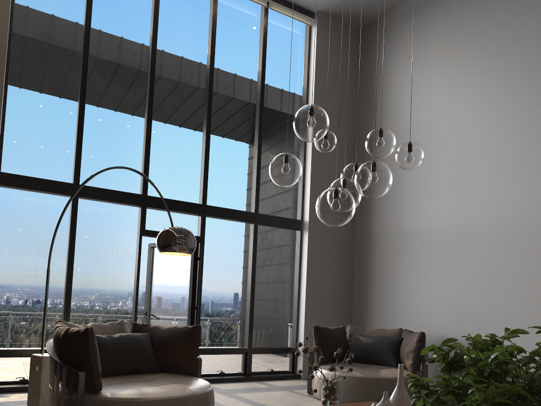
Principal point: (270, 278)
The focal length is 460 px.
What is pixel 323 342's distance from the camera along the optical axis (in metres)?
5.94

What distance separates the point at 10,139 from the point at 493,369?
626cm

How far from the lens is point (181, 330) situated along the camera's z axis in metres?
4.61

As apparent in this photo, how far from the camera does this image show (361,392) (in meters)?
5.17

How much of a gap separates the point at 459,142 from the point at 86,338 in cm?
521

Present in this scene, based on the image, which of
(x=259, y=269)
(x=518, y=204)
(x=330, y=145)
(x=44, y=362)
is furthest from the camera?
(x=259, y=269)

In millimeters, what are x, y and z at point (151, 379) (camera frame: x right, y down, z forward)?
(-1070, 906, 4153)

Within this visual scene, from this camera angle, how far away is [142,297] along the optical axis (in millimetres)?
22492

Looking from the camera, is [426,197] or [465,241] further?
[426,197]

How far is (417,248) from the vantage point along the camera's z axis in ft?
21.7

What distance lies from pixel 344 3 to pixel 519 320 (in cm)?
552

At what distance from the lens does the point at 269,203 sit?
731cm

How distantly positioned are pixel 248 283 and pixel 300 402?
7.32 feet

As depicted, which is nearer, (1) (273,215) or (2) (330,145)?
(2) (330,145)

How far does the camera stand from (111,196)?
5.99 meters

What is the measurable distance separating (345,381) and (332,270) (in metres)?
2.64

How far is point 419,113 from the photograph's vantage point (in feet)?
22.2

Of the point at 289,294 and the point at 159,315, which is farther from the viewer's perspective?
the point at 289,294

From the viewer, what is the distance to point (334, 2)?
733 centimetres

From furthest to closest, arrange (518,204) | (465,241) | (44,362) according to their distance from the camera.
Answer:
1. (465,241)
2. (518,204)
3. (44,362)

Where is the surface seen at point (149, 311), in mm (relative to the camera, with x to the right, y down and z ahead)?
(-1817, 499, 6928)

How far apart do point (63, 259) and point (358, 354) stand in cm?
397

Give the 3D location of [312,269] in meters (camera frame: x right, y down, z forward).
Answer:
(0.67, -0.14, 7.37)
